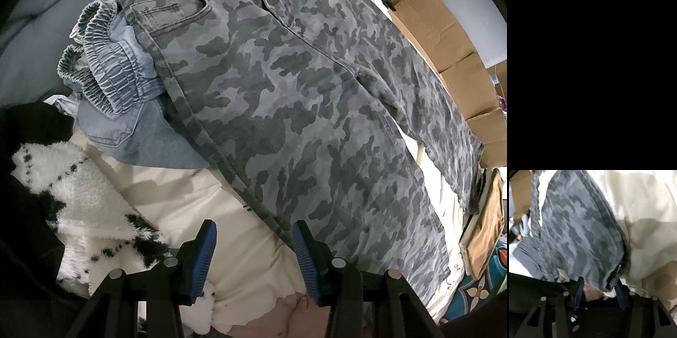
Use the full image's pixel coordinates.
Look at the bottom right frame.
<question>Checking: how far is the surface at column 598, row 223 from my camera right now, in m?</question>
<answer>about 0.117 metres</answer>
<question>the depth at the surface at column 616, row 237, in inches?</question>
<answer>about 4.2 inches</answer>
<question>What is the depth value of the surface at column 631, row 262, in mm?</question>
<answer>about 111 millimetres</answer>
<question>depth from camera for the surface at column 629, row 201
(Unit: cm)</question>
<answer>about 6.9 centimetres</answer>
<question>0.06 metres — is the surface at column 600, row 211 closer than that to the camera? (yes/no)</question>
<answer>no</answer>
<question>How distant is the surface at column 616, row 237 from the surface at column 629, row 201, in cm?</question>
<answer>about 5.3 centimetres</answer>
